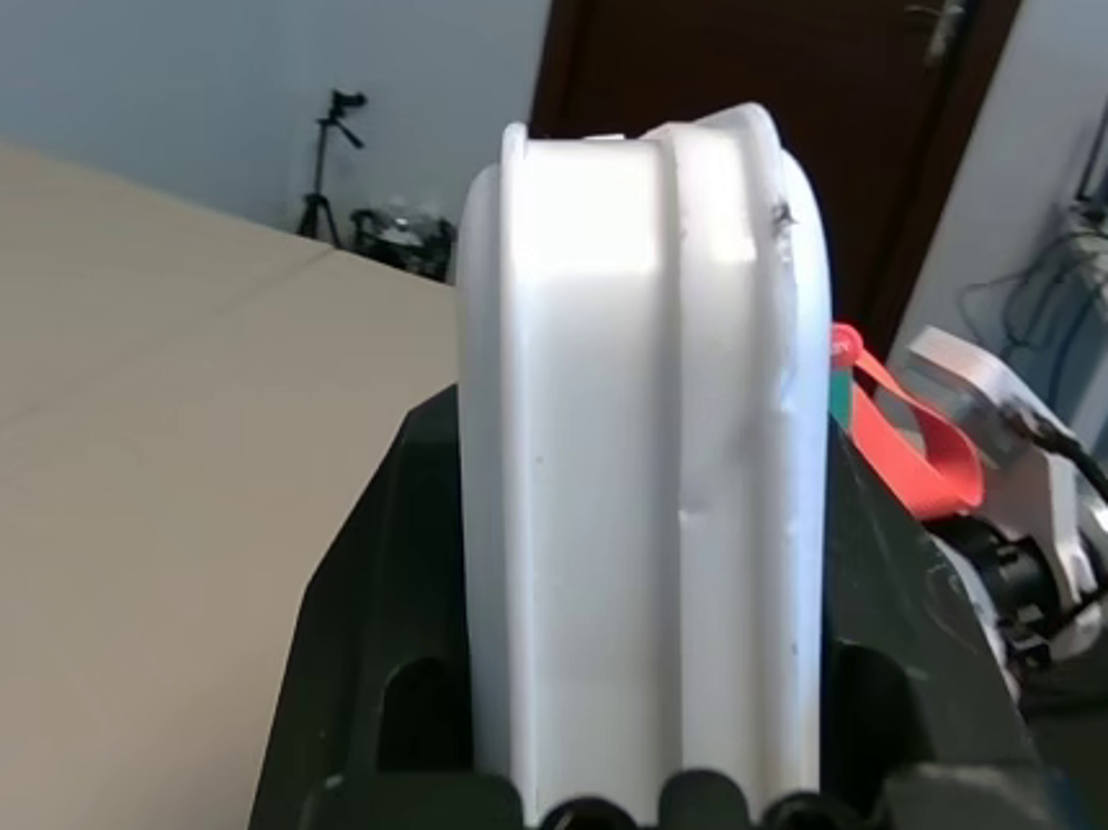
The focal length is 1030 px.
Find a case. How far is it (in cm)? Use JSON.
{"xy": [653, 390], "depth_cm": 7.5}
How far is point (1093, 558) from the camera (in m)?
0.377
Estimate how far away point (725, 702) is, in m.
0.075
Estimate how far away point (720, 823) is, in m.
0.064
